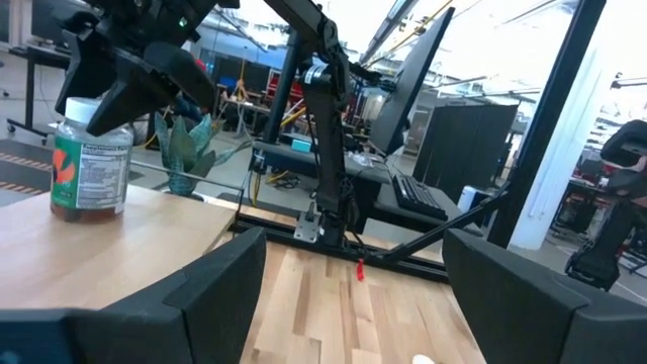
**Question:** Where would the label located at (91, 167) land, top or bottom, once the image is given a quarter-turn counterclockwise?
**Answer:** bottom

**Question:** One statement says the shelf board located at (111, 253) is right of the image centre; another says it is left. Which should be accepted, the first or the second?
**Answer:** the second

